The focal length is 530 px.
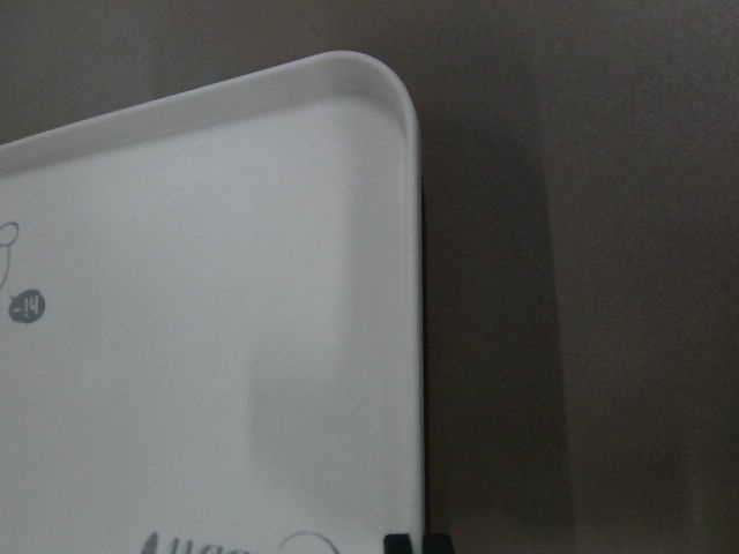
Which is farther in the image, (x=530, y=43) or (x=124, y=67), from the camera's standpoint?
(x=124, y=67)

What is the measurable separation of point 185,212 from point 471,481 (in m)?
0.151

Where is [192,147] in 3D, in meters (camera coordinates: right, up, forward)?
(-0.075, 0.054, 0.225)

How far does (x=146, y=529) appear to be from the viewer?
0.653ft

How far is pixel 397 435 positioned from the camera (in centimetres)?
16.9

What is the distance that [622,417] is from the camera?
0.153 metres

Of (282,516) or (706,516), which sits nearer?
(706,516)

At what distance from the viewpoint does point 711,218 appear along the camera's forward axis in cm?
14.9

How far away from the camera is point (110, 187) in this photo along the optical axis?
0.239 meters

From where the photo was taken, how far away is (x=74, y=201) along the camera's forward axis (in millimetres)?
246

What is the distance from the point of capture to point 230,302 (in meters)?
0.204

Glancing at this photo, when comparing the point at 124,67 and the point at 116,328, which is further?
the point at 124,67

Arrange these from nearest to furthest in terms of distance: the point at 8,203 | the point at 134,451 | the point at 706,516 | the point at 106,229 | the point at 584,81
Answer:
1. the point at 706,516
2. the point at 584,81
3. the point at 134,451
4. the point at 106,229
5. the point at 8,203

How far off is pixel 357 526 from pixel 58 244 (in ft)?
0.606

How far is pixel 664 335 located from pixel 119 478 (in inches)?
7.87

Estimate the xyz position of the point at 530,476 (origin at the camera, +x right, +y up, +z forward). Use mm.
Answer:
(48, -61, 161)

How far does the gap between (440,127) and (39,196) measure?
7.74 inches

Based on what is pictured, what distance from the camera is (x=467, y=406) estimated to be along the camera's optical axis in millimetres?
171

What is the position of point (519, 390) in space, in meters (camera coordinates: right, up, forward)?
(0.046, -0.036, 0.165)

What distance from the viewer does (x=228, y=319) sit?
203mm

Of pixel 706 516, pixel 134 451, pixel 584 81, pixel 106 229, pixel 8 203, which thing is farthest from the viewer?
pixel 8 203

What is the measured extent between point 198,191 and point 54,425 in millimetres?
117

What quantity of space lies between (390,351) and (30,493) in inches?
6.76
